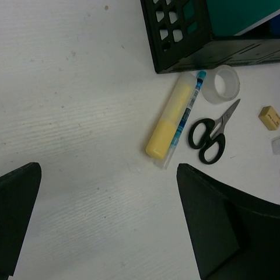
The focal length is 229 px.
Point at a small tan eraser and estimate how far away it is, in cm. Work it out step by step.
Location: (270, 117)
Opposite edges: (262, 107), (278, 128)
Size in the image = √((278 - 262)² + (128 - 107)²) = 26 px
Real size ≈ 3.8 cm
Depth = focal length × real size / size in the image = 229 × 3.8 / 26 = 33.5 cm
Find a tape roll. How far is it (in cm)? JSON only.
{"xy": [221, 84], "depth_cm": 30.3}
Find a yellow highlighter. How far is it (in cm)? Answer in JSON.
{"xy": [168, 121], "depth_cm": 25.8}
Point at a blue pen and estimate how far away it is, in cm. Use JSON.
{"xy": [189, 108], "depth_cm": 28.0}
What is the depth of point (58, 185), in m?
0.221
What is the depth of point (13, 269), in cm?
11.4
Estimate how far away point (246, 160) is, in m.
0.323
